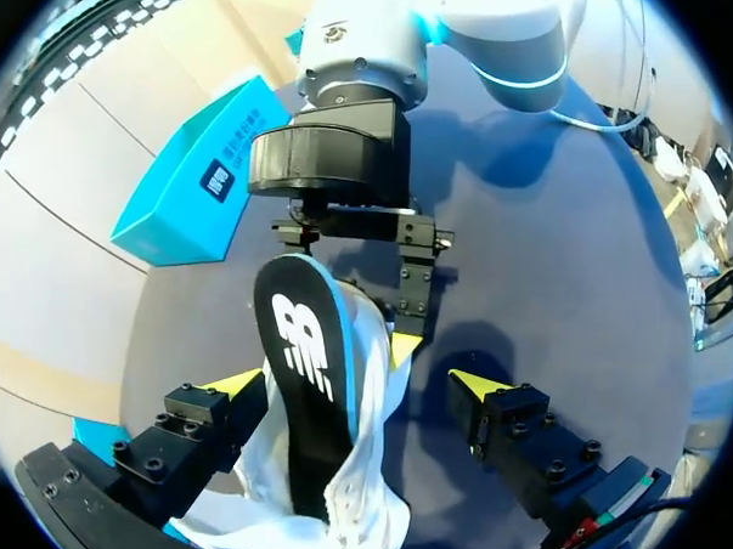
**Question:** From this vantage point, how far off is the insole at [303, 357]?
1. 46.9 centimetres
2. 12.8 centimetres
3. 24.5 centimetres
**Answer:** 2. 12.8 centimetres

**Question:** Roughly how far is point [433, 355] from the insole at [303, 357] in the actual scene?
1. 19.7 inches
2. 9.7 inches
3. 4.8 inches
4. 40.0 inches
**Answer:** 3. 4.8 inches

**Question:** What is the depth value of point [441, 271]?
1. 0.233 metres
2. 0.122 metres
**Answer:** 1. 0.233 metres

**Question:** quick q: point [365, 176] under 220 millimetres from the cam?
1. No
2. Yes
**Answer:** 2. Yes

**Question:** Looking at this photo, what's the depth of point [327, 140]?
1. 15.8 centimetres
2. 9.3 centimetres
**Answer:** 2. 9.3 centimetres

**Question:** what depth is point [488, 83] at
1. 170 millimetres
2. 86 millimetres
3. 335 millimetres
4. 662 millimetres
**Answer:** 1. 170 millimetres

